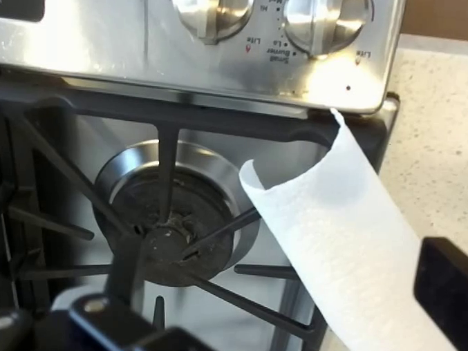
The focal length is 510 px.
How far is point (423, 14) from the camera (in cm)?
36.7
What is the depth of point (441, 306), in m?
0.145
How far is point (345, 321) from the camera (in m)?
0.358
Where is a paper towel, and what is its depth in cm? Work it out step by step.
Location: (358, 262)
Endpoints: (313, 301), (417, 236)
Size in pixels = √((417 - 313)² + (301 - 236)²) = 123 px
Actual size ≈ 8.1 cm
Distance = focal length × actual size / size in pixels = 510 × 8.1 / 123 = 33.6 cm
